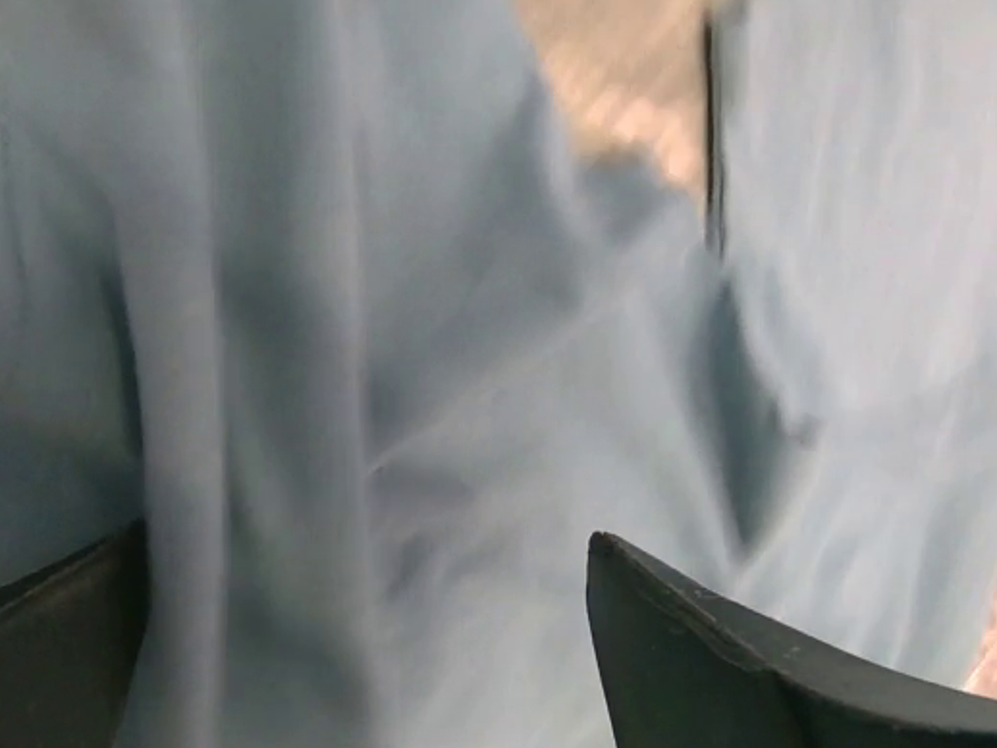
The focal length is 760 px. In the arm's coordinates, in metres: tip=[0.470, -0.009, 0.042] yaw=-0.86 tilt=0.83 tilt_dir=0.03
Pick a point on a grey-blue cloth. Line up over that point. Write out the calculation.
Grey-blue cloth: at (259, 268)
Where the gripper would land: (321, 518)
Gap right in the picture ≈ -0.010 m
Gap up in the picture ≈ 0.052 m
Picture right, in the arm's axes = (cos(yaw), sin(yaw)) = (cos(-0.86), sin(-0.86)) = (0.652, -0.758)
Picture up, in the arm's axes = (-sin(yaw), cos(yaw)) = (0.758, 0.652)
Move = gap right × picture right + gap up × picture up = -0.010 × (0.652, -0.758) + 0.052 × (0.758, 0.652) = (0.033, 0.041) m
New position = tip + move = (0.470, -0.009) + (0.033, 0.041) = (0.503, 0.032) m
Distance to move = √(0.033² + 0.041²) = 0.053 m
Lined up before moving (within 0.02 m)? 0.053 ≥ 0.02, so no
